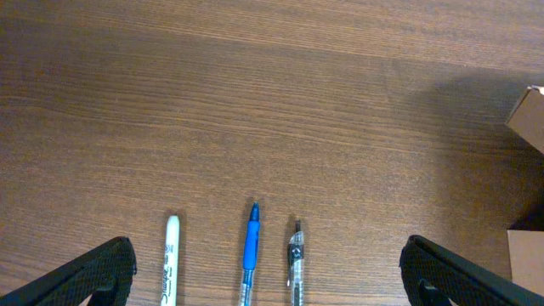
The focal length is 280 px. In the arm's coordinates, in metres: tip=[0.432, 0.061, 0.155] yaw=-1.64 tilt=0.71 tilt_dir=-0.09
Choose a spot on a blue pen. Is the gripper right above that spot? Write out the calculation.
Blue pen: at (253, 224)
Where the gripper would land: (268, 234)
Error right in the image ≈ -0.014 m
Error up in the image ≈ 0.009 m
Image right, in the arm's axes = (cos(yaw), sin(yaw)) = (cos(-1.64), sin(-1.64)) = (-0.069, -0.998)
Image up, in the arm's axes = (-sin(yaw), cos(yaw)) = (0.998, -0.069)
Move = error right × image right + error up × image up = -0.014 × (-0.069, -0.998) + 0.009 × (0.998, -0.069) = (0.010, 0.013) m
Goal = tip + move = (0.432, 0.061) + (0.010, 0.013) = (0.442, 0.074) m
Distance to move = √(0.010² + 0.013²) = 0.016 m
Lined up (within 0.02 m)? 0.016 < 0.02, so yes
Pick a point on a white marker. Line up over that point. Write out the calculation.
White marker: at (172, 226)
Where the gripper would land: (268, 234)
Error right in the image ≈ -0.085 m
Error up in the image ≈ 0.007 m
Image right, in the arm's axes = (cos(yaw), sin(yaw)) = (cos(-1.64), sin(-1.64)) = (-0.069, -0.998)
Image up, in the arm's axes = (-sin(yaw), cos(yaw)) = (0.998, -0.069)
Move = error right × image right + error up × image up = -0.085 × (-0.069, -0.998) + 0.007 × (0.998, -0.069) = (0.013, 0.084) m
Goal = tip + move = (0.432, 0.061) + (0.013, 0.084) = (0.445, 0.145) m
Distance to move = √(0.013² + 0.084²) = 0.085 m
Lined up before the move (within 0.02 m)? 0.085 ≥ 0.02, so no
